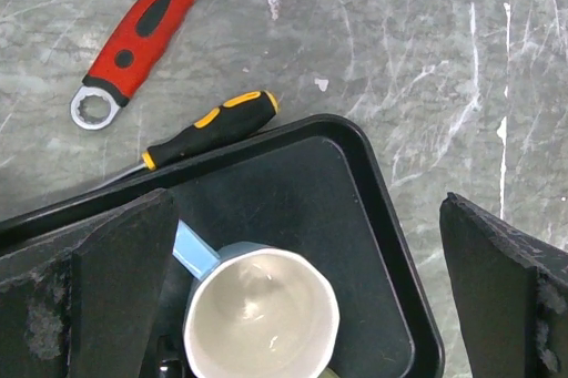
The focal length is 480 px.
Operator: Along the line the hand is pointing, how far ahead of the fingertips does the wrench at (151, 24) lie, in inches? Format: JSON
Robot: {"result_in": 8}
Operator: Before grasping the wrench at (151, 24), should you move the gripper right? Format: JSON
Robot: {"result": false}
